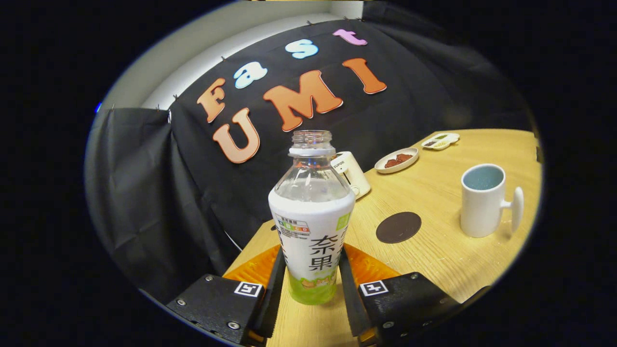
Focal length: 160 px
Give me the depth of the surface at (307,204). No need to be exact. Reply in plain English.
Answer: 86 mm or so.
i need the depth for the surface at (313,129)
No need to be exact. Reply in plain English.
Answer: Maybe 747 mm.
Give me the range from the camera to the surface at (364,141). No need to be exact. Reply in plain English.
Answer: It's about 741 mm away.
